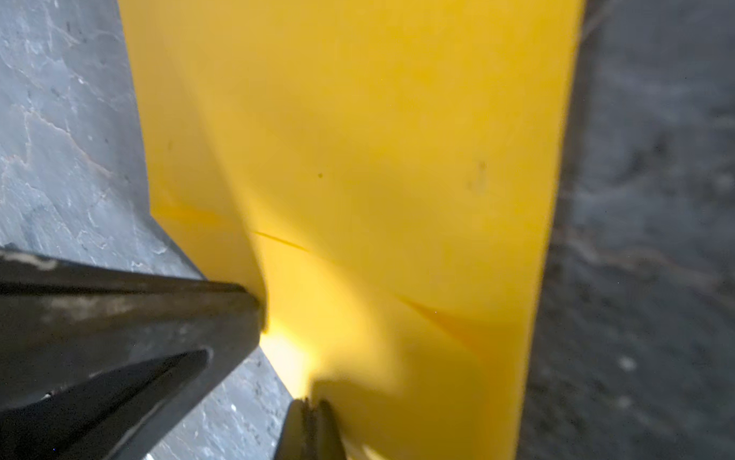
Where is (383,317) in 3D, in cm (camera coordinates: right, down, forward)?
(0.2, 1.6, 7.3)

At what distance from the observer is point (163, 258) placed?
0.12 m

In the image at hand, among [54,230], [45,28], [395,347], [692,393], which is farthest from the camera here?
[54,230]

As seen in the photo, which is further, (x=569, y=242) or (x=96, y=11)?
(x=96, y=11)

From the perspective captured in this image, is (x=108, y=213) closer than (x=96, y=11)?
No

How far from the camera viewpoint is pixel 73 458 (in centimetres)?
7.1

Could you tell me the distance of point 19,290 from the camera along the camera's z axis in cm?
5.9

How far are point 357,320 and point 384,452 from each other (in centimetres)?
3.2

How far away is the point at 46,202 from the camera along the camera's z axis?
0.539 feet

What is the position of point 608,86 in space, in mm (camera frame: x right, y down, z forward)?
(27, -15, 45)

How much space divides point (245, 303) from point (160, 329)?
22 millimetres

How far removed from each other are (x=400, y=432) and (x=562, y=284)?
46 mm

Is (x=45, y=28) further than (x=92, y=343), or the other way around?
(x=45, y=28)

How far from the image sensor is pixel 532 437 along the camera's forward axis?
0.07m

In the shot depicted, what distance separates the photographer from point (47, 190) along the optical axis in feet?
0.52

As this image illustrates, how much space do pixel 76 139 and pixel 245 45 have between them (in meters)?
0.10

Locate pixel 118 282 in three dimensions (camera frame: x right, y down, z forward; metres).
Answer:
(-0.054, 0.011, 0.071)

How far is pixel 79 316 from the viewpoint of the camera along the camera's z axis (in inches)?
2.30

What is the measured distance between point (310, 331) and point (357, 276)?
0.02 m

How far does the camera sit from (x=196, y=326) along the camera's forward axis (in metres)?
0.08

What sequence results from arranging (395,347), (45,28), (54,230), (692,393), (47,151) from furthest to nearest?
1. (54,230)
2. (47,151)
3. (45,28)
4. (395,347)
5. (692,393)

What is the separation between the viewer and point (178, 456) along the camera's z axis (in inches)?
7.14

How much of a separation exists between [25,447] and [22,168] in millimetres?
168
